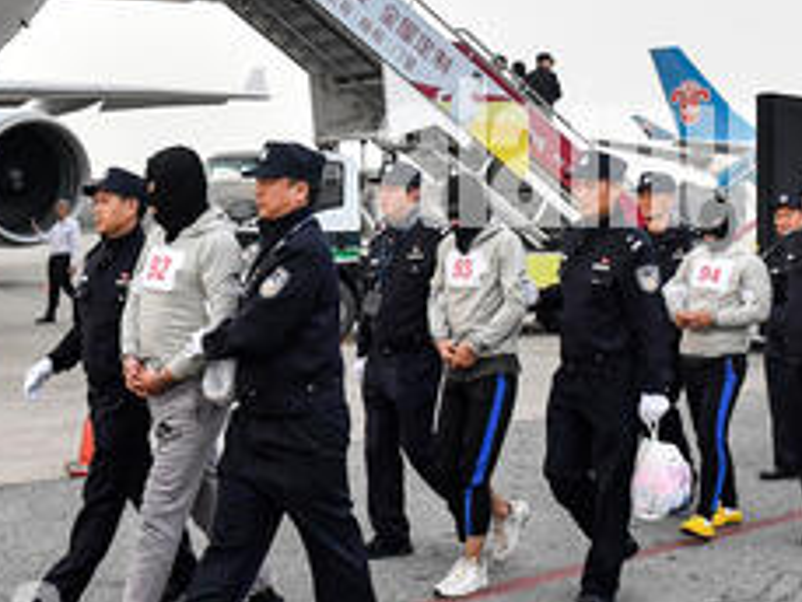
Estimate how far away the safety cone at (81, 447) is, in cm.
689.8
